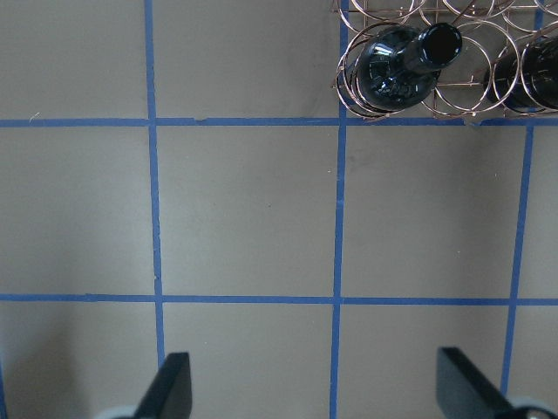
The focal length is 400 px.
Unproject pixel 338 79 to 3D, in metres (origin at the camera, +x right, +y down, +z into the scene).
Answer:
(0.064, -0.149, 0.473)

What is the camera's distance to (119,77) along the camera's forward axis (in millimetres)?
511

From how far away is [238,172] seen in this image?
1.728 feet

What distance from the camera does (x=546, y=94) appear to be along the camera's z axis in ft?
1.246

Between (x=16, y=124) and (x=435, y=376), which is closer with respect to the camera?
(x=16, y=124)

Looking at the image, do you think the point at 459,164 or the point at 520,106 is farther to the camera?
the point at 459,164

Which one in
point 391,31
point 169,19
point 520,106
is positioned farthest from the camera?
point 169,19

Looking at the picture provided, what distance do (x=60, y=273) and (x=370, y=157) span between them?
1.472ft

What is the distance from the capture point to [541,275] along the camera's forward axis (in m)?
0.539

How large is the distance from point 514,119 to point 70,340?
2.185 ft

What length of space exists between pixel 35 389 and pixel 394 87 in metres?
0.632

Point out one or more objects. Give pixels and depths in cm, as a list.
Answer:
- basket (472, 86): 50.4 cm

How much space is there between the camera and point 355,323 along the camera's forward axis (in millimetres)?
556

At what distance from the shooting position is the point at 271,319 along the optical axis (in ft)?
1.828

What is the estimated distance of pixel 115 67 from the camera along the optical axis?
0.509 metres

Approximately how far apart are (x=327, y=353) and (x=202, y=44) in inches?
17.42

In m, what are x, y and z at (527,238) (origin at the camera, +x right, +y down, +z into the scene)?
(0.321, 0.042, 0.532)

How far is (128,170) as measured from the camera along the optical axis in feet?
1.736
